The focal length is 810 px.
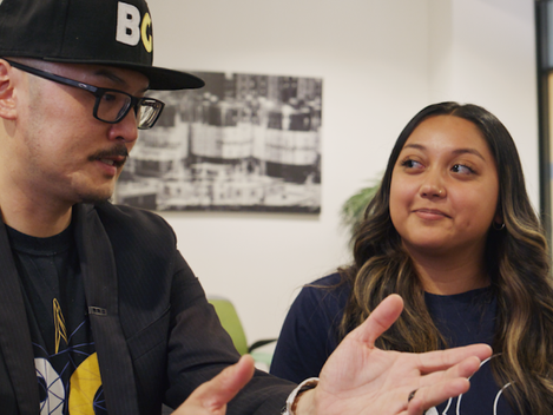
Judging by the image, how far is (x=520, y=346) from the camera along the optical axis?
1.71 m

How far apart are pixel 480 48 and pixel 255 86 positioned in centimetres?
164

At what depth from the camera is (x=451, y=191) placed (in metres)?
1.87

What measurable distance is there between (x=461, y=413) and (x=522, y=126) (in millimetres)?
4569

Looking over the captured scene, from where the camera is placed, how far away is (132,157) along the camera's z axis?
548cm

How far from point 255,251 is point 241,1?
1.78m

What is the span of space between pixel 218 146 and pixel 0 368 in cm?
445

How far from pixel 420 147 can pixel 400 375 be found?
3.15 feet

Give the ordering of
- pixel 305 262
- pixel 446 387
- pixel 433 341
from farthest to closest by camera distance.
1. pixel 305 262
2. pixel 433 341
3. pixel 446 387

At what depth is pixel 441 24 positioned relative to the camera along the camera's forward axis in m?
5.90

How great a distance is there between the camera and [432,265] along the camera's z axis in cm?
192

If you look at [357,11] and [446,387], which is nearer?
[446,387]

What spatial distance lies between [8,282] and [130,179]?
425 cm

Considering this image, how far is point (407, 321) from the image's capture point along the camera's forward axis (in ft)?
5.80

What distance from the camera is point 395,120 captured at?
5.99 meters

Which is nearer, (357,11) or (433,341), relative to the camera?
(433,341)

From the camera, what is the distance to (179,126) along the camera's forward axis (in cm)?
558

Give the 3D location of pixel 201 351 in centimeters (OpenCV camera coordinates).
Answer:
(-14, 26, 147)

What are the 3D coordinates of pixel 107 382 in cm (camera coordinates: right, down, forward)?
(-28, 30, 136)

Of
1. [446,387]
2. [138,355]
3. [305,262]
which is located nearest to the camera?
[446,387]

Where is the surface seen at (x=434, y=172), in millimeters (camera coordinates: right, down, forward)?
(371, -82, 1900)

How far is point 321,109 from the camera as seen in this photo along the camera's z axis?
583cm

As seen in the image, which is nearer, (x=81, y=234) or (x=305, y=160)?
(x=81, y=234)
